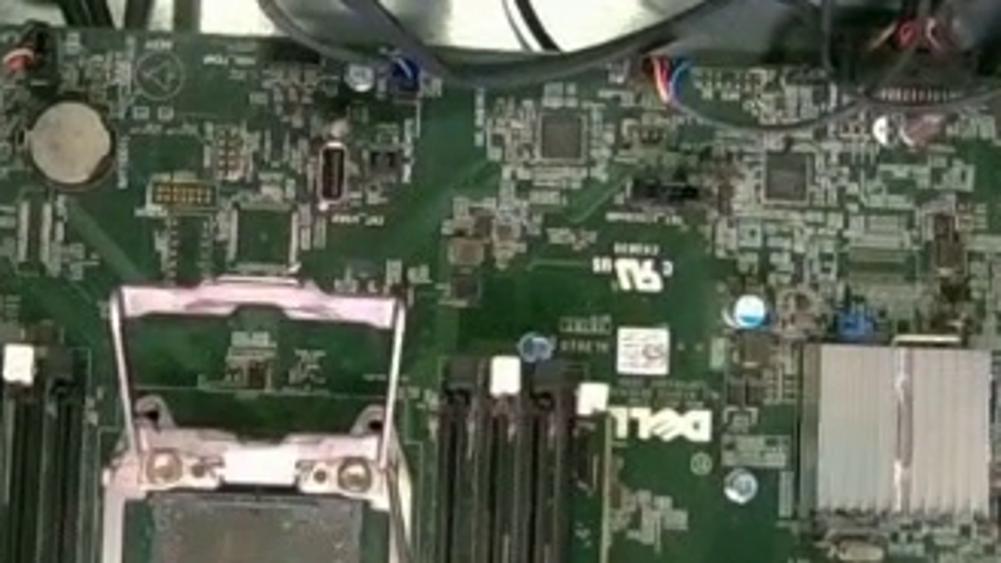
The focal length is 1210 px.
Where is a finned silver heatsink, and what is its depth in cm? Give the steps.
Pixel: (892, 418)
Opposite edges: (804, 432), (990, 432)
Apparent size = 990 − 804 = 186 px
Actual size ≈ 4.7 cm
Distance from the camera = focal length × actual size ÷ apparent size = 1210 × 4.7 ÷ 186 = 30.6 cm
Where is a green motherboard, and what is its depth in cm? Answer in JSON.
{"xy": [631, 284], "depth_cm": 30.5}
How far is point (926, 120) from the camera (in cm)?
30.5
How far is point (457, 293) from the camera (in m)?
0.30
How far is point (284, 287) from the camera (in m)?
0.30
